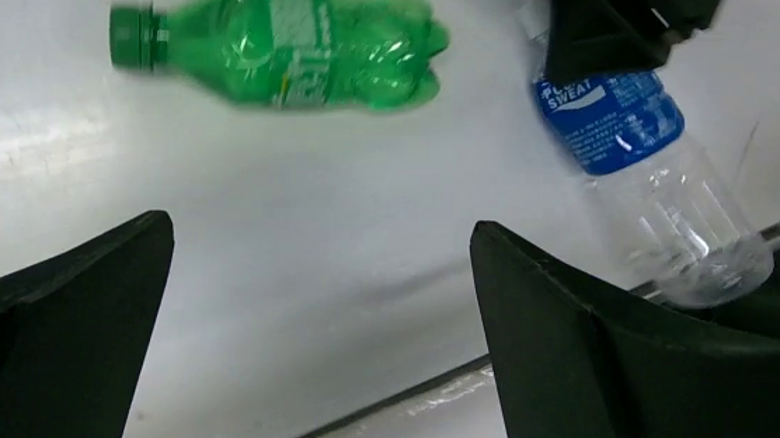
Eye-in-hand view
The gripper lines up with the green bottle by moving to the left.
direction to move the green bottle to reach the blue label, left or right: right
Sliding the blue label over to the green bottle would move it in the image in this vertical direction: up.
